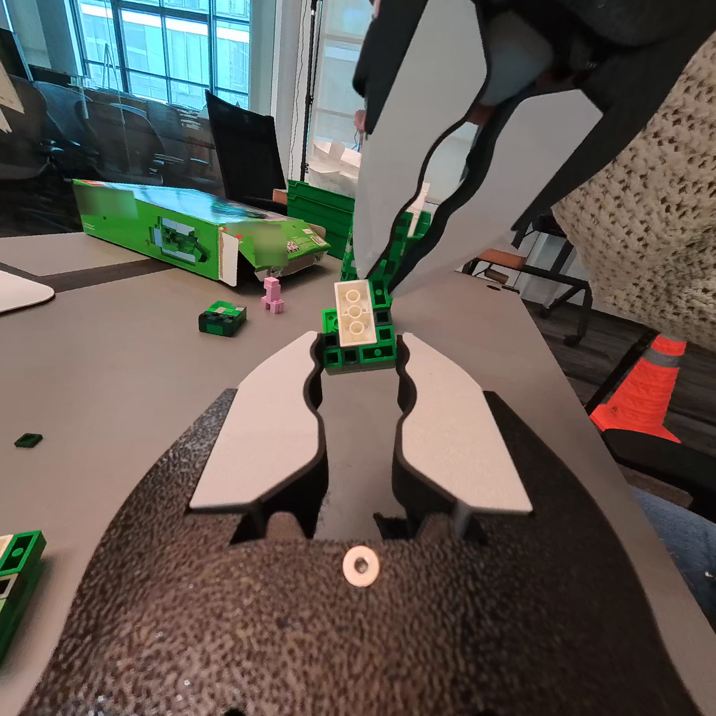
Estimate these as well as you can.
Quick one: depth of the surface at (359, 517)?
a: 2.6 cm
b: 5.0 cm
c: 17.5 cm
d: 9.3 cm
c: 17.5 cm
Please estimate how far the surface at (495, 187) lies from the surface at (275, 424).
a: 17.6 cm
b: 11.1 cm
b: 11.1 cm
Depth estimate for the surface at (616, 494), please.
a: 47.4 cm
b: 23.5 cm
b: 23.5 cm
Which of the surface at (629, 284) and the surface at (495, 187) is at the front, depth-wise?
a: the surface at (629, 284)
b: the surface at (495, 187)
b: the surface at (495, 187)
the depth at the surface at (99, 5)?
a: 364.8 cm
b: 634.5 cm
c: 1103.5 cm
a: 364.8 cm
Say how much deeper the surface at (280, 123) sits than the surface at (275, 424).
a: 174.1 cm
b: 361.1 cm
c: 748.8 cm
b: 361.1 cm
